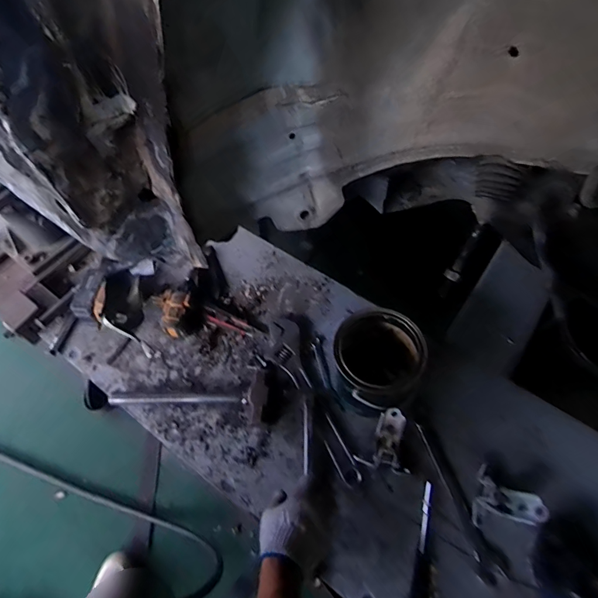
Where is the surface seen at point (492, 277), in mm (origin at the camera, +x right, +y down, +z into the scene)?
(471, -52, 993)

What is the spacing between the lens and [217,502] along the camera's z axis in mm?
1202

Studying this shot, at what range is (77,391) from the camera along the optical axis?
4.554 feet

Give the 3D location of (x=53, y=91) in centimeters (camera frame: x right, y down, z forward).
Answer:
(-19.1, -16.1, 31.8)

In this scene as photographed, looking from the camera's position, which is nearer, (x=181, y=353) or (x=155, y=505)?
(x=181, y=353)

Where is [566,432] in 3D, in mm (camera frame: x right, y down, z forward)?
(535, 267, 820)

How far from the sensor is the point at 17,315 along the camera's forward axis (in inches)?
34.71

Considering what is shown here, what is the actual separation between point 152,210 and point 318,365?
0.491 metres

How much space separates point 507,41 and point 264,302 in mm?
668

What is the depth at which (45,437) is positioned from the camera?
1350 millimetres

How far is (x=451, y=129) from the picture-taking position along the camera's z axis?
47.2 cm

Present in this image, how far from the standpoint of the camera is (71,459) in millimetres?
1299

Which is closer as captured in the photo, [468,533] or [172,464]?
[468,533]

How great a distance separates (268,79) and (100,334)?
0.697m

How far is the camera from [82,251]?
1.004 metres

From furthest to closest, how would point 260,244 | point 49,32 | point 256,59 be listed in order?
point 260,244, point 256,59, point 49,32

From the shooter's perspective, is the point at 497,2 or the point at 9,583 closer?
the point at 497,2

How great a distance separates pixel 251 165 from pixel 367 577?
2.200 ft

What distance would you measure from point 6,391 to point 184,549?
0.888 m

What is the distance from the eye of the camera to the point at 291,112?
0.474 meters

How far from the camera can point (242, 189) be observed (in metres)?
0.552

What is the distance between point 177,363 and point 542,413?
74.8 centimetres

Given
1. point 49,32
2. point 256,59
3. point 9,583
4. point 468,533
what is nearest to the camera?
point 49,32
